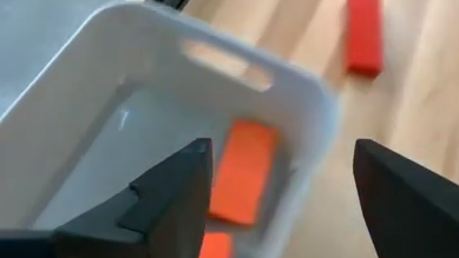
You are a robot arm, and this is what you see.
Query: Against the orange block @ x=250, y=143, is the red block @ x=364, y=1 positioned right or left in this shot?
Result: Right
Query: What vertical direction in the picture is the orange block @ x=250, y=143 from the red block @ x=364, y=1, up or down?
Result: Down
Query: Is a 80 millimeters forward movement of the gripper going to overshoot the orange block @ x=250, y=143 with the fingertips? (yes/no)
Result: No
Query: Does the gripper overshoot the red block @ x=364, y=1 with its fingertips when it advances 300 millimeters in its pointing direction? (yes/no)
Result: Yes
